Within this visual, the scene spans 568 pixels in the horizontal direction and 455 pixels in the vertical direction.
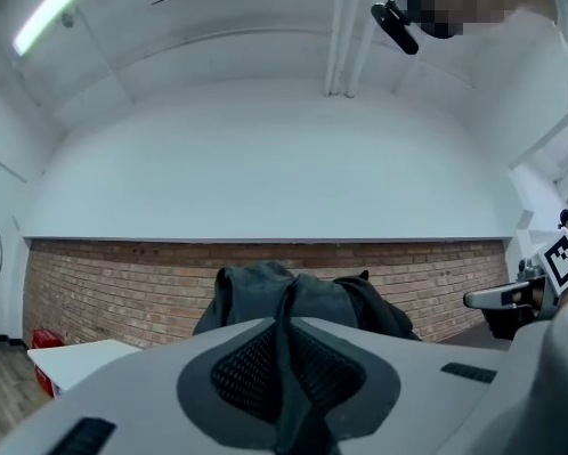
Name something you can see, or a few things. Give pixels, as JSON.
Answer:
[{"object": "brick wall", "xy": [120, 286]}]

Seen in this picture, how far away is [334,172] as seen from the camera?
1001 millimetres

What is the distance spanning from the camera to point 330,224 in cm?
88.3

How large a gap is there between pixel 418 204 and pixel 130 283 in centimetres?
191.2

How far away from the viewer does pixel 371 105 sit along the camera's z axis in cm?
130.1

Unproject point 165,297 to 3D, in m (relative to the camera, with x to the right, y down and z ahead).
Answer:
(-0.682, 0.398, 0.832)

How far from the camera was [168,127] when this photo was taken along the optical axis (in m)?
1.142

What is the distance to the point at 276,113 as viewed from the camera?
118.7 centimetres

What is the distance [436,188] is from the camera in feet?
3.311

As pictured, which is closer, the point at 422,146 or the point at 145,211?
the point at 145,211

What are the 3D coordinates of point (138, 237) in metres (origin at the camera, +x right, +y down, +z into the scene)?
(-0.848, 0.052, 0.825)

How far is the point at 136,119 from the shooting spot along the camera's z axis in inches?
47.85

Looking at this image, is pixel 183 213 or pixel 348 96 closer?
pixel 183 213

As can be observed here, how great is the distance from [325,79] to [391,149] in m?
0.785

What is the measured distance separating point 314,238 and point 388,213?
479 millimetres

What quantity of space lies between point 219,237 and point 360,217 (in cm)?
76.0

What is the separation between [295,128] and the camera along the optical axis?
3.707 ft

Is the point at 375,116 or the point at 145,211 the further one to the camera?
the point at 375,116
